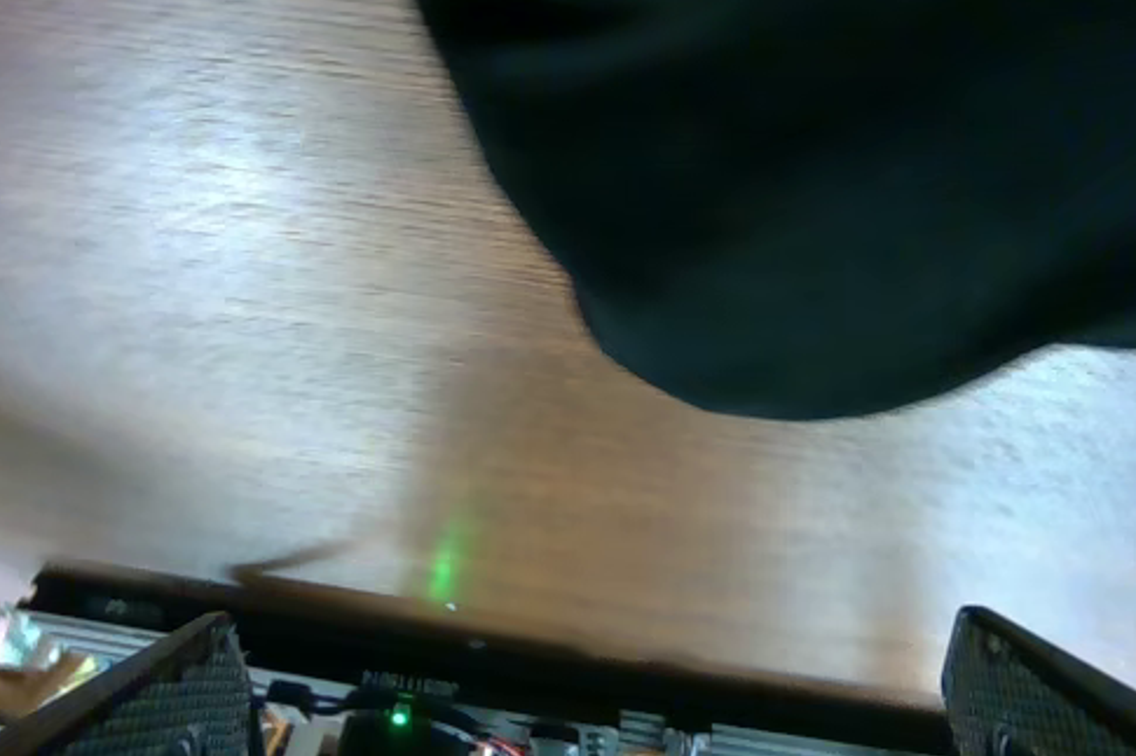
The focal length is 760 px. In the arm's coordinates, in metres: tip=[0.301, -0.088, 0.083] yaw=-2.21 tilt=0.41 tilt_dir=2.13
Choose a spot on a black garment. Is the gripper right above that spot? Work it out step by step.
Black garment: at (872, 172)
Where the gripper would land: (657, 302)
Error right in the picture ≈ 0.032 m
Error up in the picture ≈ 0.027 m
Picture right, in the arm's axes = (cos(yaw), sin(yaw)) = (cos(-2.21), sin(-2.21)) = (-0.597, -0.803)
Picture up, in the arm's axes = (-sin(yaw), cos(yaw)) = (0.803, -0.597)
Move = error right · picture right + error up · picture up = 0.032 · (-0.597, -0.803) + 0.027 · (0.803, -0.597) = (0.003, -0.042) m
Target = tip + move = (0.301, -0.088) + (0.003, -0.042) = (0.304, -0.130) m
Length of the move = √(0.003² + (-0.042)²) = 0.042 m
Lined up (within 0.02 m)? 0.042 ≥ 0.02, so no
